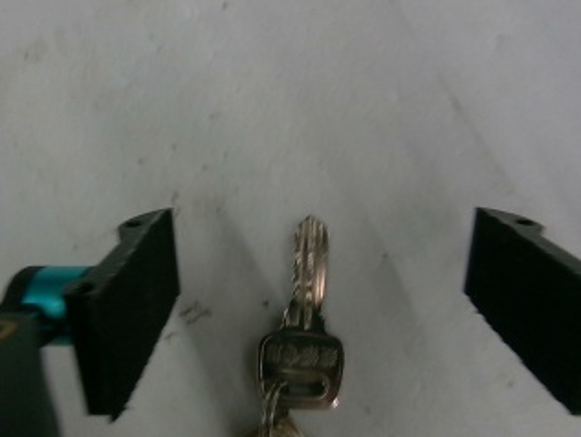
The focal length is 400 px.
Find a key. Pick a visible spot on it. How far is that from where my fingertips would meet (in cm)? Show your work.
Where the fingertips would meet: pixel (311, 239), depth ≈ 11.2 cm
Key: pixel (301, 351), depth ≈ 11.1 cm
Ahead = object depth - fingertip depth = 11.1 - 11.2 = -0.1 cm
Right of the fingertips ≈ -0.3 cm
Down from the fingertips ≈ 3.1 cm
Straight-line distance = sqrt(ahead^2 + right^2 + down^2) = sqrt((-0.1)^2 + (-0.3)^2 + 3.1^2) = 3.1 cm
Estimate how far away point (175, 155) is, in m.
0.12
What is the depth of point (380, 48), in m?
0.12
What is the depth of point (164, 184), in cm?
12.3
